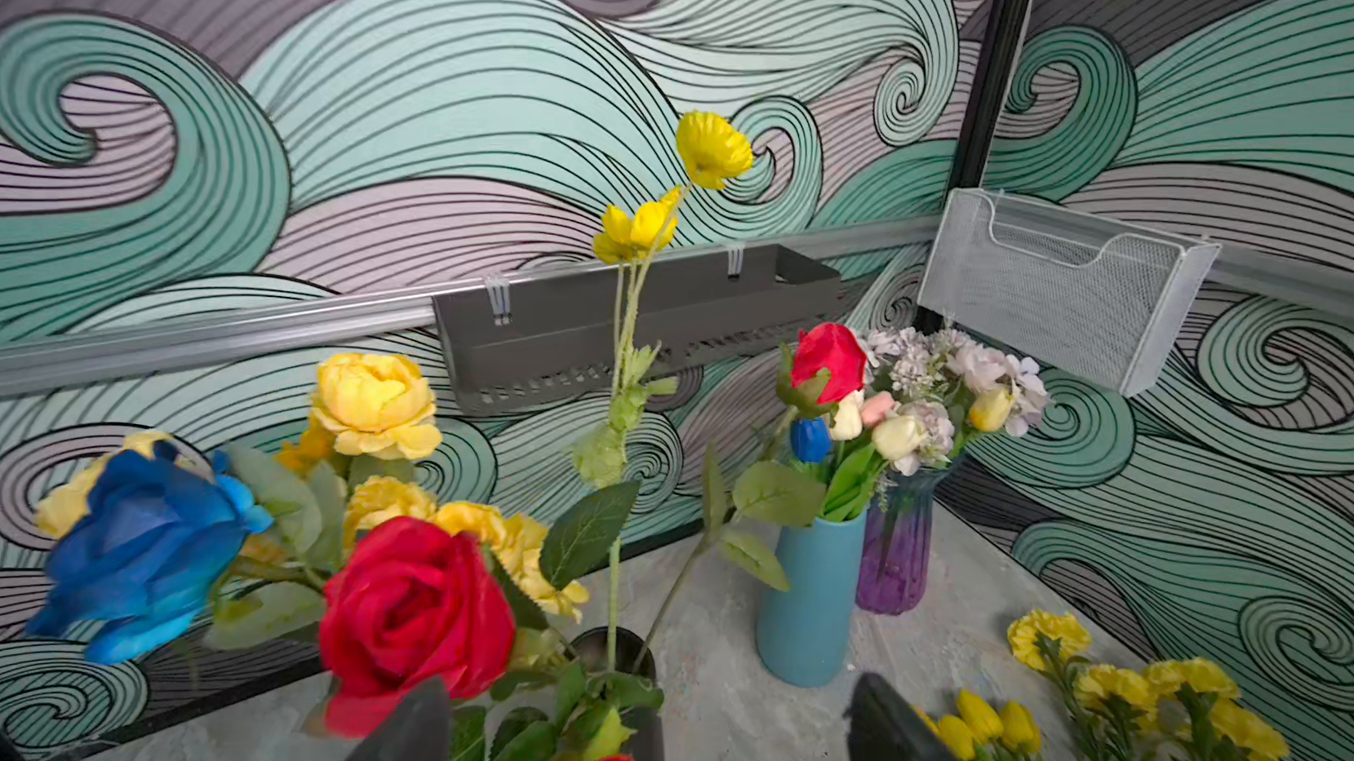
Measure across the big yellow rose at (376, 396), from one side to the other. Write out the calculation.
True span ≈ 4.8 cm
Opposite edges: (376, 355), (376, 456)
Span in the image = 456 − 355 = 101 px
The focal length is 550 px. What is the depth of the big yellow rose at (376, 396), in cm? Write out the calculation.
Distance = focal length × true span / span in the image = 550 × 4.8 / 101 = 26.1 cm
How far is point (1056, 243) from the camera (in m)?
0.64
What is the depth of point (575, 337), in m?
0.47
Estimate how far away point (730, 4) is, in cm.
55.8
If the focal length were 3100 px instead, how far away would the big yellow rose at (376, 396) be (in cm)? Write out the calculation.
Distance = focal length × true span / span in the image = 3100 × 4.8 / 101 = 147.3 cm
